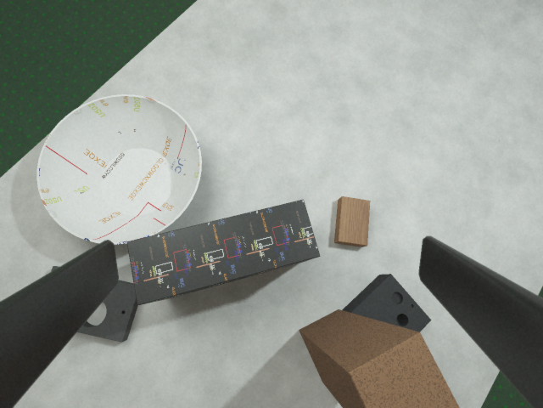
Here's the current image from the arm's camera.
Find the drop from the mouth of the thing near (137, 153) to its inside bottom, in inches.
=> 2.7 inches
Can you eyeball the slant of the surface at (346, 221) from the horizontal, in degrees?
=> 0°
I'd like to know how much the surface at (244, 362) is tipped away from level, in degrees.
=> 0°
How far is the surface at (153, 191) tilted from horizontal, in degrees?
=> 0°
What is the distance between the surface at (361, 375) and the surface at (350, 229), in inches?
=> 10.2 inches
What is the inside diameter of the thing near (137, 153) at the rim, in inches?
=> 8.0 inches
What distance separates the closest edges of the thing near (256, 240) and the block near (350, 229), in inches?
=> 2.4 inches
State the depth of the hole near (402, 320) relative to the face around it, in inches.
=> 0.7 inches
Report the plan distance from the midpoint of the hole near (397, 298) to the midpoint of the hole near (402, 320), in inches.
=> 1.1 inches
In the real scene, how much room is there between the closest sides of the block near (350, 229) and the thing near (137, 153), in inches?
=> 8.4 inches
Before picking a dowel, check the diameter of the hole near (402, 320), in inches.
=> 0.7 inches
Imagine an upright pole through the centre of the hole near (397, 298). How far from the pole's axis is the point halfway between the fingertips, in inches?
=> 8.1 inches
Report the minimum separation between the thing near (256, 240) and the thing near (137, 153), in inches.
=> 0.4 inches
